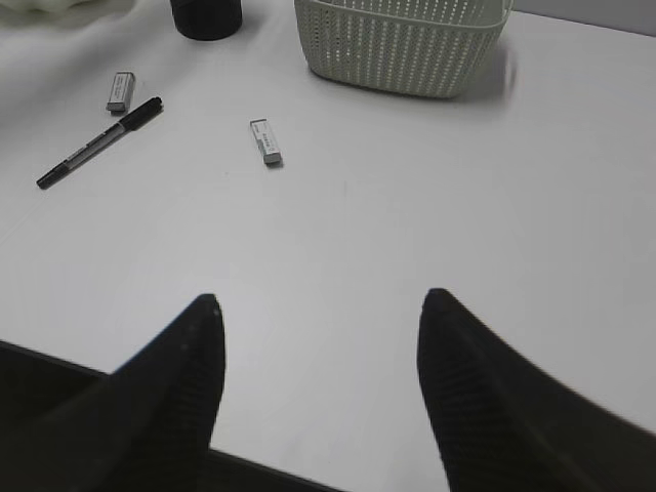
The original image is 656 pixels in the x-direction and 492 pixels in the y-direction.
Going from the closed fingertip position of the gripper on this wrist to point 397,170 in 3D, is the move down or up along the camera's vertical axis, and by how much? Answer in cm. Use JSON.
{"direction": "up", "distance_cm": 7.7}

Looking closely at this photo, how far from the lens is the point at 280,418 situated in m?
0.33

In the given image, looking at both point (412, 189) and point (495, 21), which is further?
point (495, 21)

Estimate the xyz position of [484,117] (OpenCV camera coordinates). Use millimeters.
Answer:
(155, -111, 509)

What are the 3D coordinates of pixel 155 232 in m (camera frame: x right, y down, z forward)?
(-0.141, 0.004, 0.408)

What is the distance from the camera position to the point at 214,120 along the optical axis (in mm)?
489

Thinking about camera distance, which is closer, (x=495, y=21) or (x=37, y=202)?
(x=37, y=202)

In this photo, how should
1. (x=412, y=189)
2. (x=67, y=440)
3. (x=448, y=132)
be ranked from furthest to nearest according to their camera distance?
1. (x=448, y=132)
2. (x=412, y=189)
3. (x=67, y=440)

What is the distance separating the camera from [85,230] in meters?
0.41

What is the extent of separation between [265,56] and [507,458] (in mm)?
538

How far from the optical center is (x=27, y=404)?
13.00 inches

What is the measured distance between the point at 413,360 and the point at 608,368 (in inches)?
5.38

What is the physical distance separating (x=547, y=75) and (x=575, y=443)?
0.57 meters

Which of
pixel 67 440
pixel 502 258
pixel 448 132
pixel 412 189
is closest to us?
pixel 67 440

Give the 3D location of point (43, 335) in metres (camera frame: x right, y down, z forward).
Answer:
(-0.200, 0.075, 0.354)

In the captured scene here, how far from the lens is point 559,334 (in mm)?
369

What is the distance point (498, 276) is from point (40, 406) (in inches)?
13.24

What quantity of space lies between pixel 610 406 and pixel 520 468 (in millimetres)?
329

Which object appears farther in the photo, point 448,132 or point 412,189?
point 448,132

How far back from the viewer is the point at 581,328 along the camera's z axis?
37.3 cm

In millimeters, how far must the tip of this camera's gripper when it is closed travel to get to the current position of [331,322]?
250

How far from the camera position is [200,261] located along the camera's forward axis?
39.3 cm

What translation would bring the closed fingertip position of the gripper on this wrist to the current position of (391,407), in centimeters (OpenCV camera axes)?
(4.1, 9.3, 21.2)

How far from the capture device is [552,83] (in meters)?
0.55

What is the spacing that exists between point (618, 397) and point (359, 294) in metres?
0.19

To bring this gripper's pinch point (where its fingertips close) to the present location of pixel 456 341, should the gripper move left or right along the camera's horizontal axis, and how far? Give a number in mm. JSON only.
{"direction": "right", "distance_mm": 25}

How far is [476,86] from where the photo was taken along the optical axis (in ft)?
1.77
